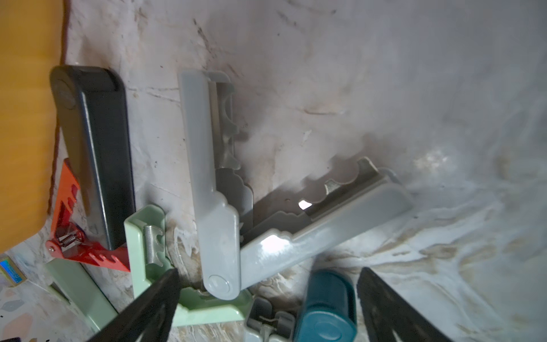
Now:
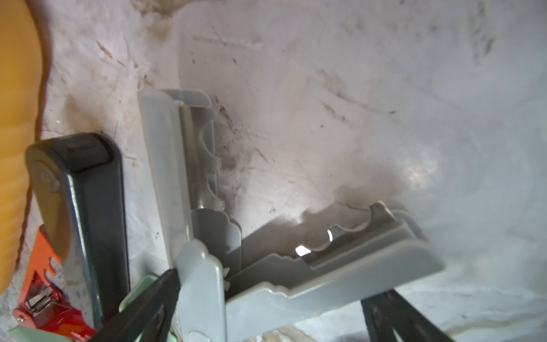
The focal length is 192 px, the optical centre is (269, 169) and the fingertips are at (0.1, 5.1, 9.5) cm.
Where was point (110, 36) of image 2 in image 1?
out of view
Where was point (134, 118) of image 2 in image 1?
[133, 50]
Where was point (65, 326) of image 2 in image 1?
[88, 256]
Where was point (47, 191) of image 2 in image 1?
[66, 108]
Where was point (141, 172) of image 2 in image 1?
[141, 102]
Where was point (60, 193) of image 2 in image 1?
[76, 110]
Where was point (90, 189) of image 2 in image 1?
[99, 109]
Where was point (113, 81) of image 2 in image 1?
[116, 18]
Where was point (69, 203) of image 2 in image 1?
[83, 120]
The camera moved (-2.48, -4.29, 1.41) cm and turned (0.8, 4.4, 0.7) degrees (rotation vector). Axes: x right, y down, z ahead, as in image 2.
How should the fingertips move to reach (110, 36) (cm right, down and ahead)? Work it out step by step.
Same point in image 1: out of view, so can't triangulate
Depth ≈ 9.0 cm
Right of the camera ≈ -7.5 cm
Down from the camera ≈ -5.9 cm
From the fingertips = (right, down, depth) - fingertips = (-7.5, -5.9, 9.0) - (0.1, 5.1, 9.5) = (-7.6, -11.0, -0.5) cm
Would closing now pinch that exact spot? no
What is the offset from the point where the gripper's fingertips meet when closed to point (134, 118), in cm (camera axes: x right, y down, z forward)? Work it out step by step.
Same point in image 1: (133, 50)
Lens distortion: small, but non-square pixels can throw off triangulation
Depth ≈ 10.3 cm
Right of the camera = (x - centre x) × depth / focal length = (134 - 269) × 10.3 / 192 = -7.2 cm
Down from the camera = (y - centre y) × depth / focal length = (118 - 169) × 10.3 / 192 = -2.7 cm
From the fingertips = (right, down, depth) - fingertips = (-7.2, -2.7, 10.3) - (0.1, 5.1, 9.5) = (-7.3, -7.8, 0.8) cm
Would closing now pinch that exact spot? no
